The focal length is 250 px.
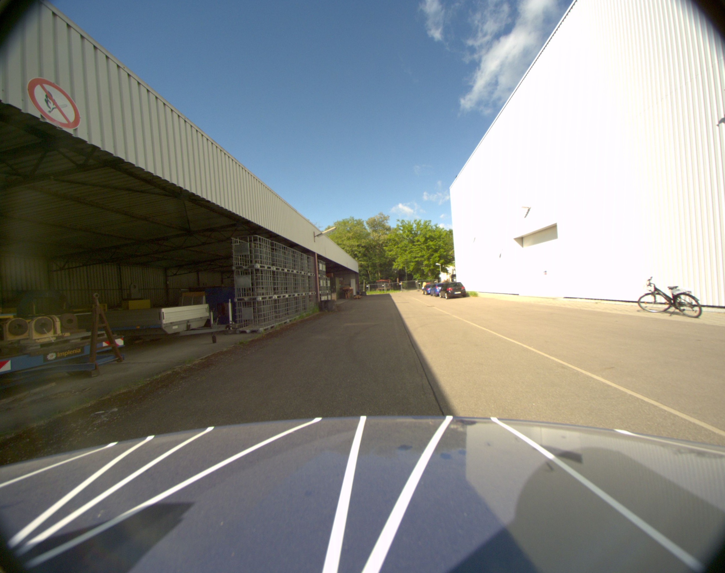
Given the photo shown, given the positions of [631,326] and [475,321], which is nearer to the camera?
[631,326]

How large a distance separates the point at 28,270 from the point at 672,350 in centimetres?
2549

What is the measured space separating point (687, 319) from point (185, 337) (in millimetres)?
14251

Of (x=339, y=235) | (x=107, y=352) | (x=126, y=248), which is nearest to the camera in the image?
(x=107, y=352)

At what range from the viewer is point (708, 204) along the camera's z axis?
7.74 m

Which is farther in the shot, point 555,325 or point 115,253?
point 115,253

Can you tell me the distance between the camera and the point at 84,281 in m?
15.9

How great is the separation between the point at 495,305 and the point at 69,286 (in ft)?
84.4

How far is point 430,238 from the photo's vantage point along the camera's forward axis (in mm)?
51728

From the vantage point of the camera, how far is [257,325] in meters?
10.4

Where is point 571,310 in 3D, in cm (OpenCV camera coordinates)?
(896, 92, 1101)

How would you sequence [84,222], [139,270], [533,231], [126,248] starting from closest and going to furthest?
[84,222] → [126,248] → [533,231] → [139,270]

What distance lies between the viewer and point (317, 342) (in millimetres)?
8032

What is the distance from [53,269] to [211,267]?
37.2ft

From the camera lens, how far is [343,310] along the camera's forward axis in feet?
59.8

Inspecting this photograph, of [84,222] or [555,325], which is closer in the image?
[555,325]

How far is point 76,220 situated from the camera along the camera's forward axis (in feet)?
32.9

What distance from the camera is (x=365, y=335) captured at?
28.5ft

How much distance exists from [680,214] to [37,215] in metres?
22.3

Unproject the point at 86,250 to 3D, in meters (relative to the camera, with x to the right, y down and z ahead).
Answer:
(-14.82, -2.08, 13.59)

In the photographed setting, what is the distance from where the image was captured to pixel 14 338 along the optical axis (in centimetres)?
416

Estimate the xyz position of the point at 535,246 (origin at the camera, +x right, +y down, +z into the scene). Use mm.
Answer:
(12017, -2979, 17874)

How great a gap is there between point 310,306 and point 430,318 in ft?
25.8
